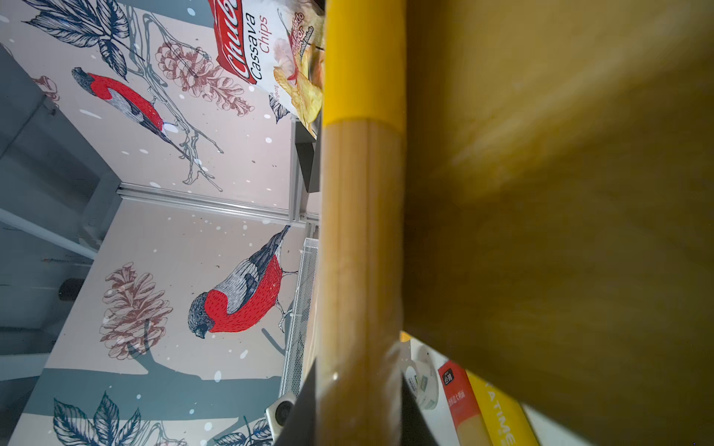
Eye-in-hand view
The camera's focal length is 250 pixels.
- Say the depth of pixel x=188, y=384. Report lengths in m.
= 0.659
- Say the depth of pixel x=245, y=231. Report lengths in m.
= 0.844
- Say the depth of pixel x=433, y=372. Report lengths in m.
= 0.628
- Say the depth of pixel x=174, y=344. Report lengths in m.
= 0.684
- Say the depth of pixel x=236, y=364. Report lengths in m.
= 0.702
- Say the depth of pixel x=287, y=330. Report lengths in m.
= 0.766
